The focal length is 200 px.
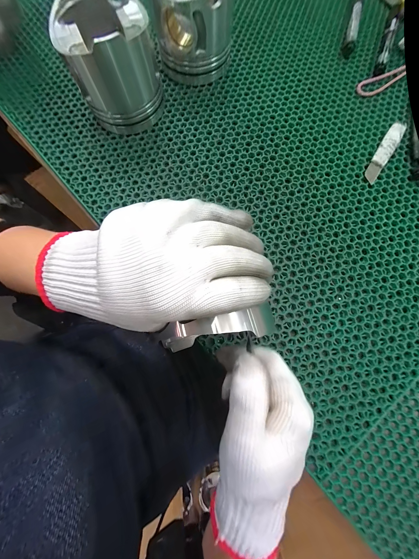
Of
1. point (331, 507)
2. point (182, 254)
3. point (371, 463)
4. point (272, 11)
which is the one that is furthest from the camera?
point (331, 507)

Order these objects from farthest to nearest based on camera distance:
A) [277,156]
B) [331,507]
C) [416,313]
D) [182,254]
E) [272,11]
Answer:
[331,507] > [272,11] > [277,156] > [416,313] > [182,254]

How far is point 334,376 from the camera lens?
0.752 ft

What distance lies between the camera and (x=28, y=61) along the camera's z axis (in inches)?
13.12

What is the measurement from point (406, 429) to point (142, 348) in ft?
1.167

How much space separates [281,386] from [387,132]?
391 mm

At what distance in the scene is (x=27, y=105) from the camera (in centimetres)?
31.4

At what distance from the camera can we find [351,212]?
0.907 ft

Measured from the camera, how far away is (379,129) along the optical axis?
303 mm

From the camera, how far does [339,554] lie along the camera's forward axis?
59.1 cm

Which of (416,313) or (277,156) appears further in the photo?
(277,156)

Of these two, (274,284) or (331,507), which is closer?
(274,284)

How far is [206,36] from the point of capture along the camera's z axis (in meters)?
0.277

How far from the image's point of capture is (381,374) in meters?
0.229

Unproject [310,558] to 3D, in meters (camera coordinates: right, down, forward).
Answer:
(0.325, 0.904, 0.612)

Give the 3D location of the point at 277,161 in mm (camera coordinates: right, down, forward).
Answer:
(99, -171, 295)

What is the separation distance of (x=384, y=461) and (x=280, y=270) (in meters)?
0.239

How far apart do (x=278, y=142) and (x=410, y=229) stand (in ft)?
0.721

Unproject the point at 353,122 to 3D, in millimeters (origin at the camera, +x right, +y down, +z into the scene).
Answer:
(218, -236, 307)

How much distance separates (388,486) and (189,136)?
0.502 metres

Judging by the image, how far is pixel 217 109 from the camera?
31.5cm

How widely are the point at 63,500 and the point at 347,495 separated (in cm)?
27.4

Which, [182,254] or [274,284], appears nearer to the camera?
[182,254]
